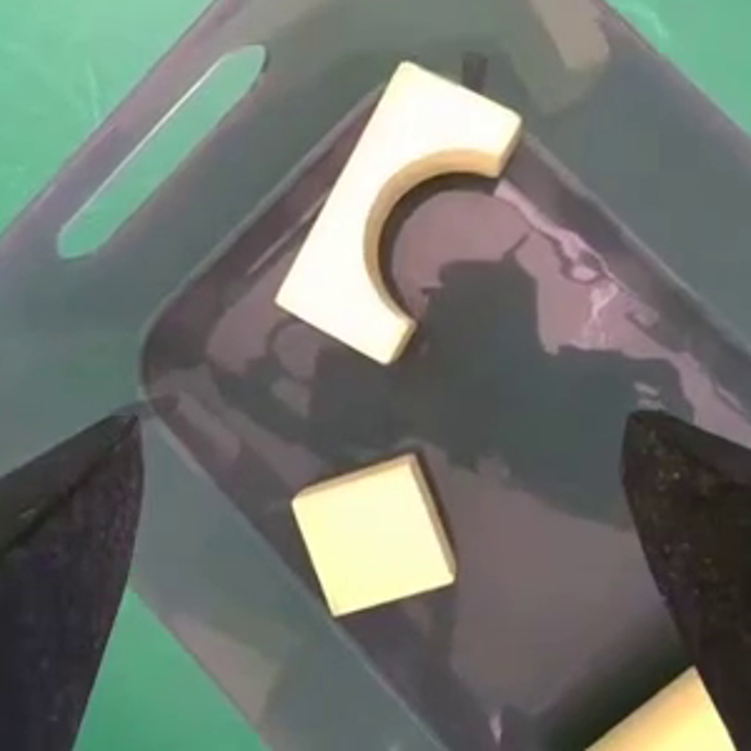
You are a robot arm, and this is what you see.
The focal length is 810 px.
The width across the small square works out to 3.3 cm.
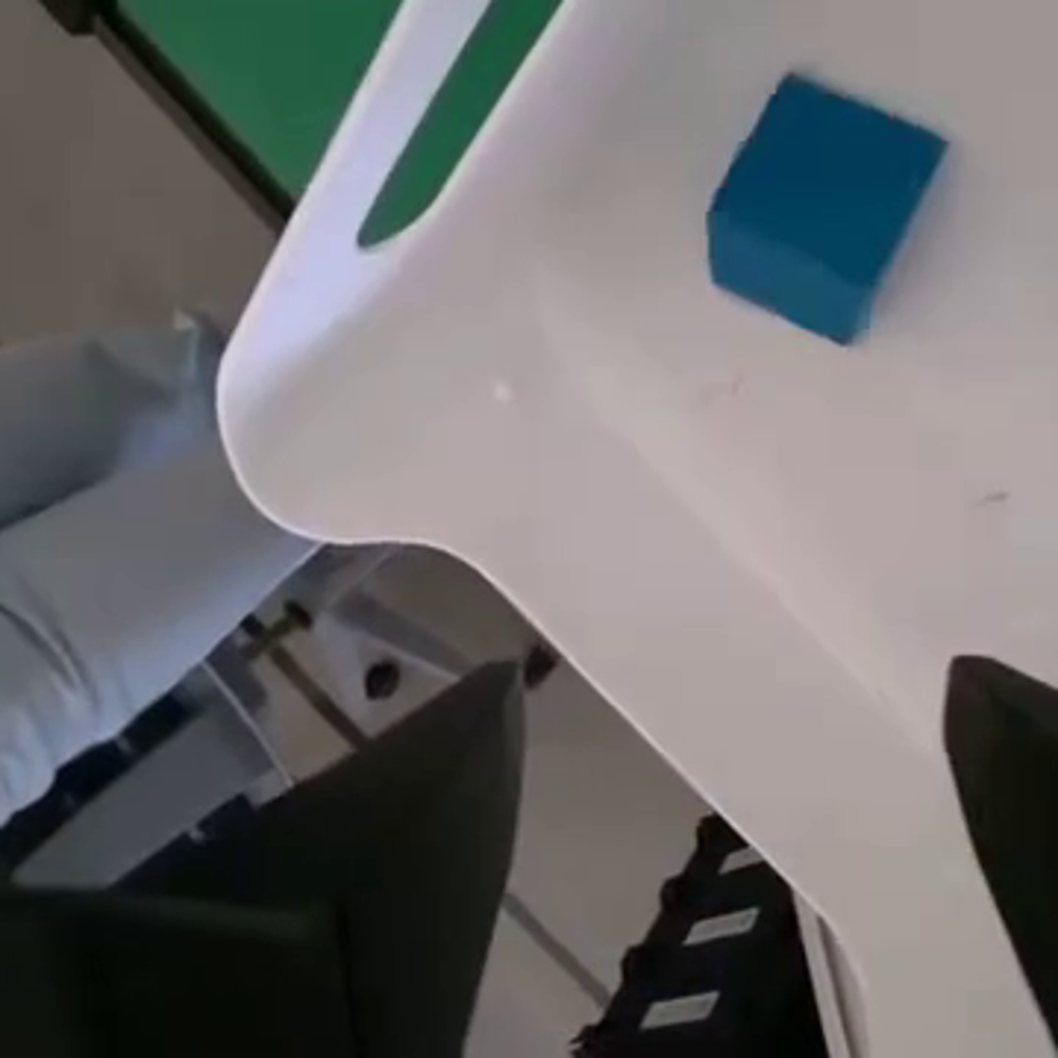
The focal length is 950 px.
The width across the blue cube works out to 3.2 cm.
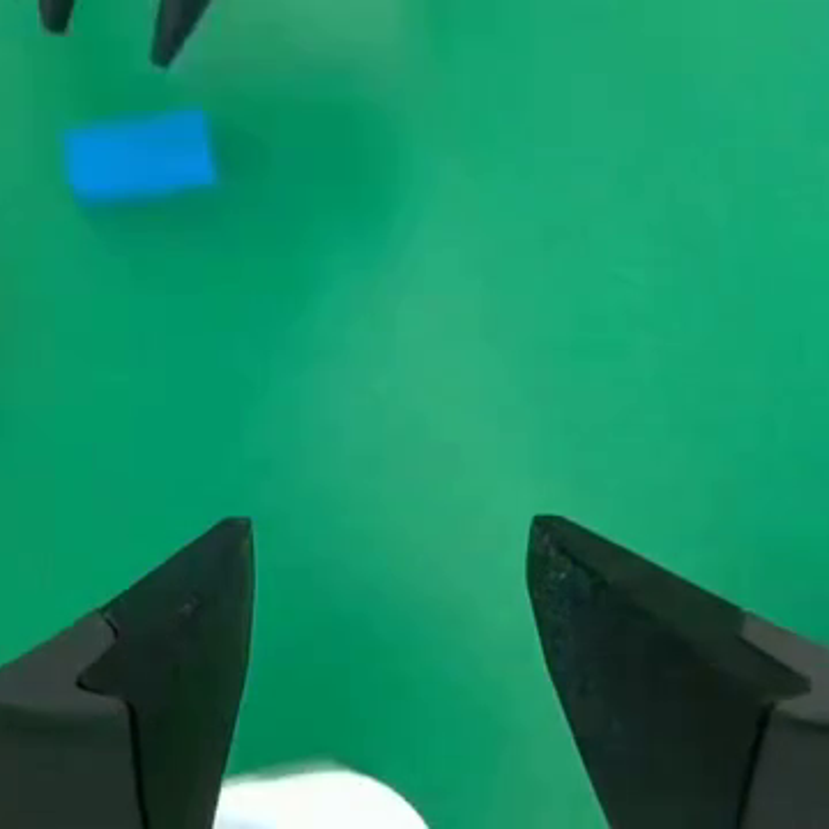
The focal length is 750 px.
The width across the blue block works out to 3.4 cm.
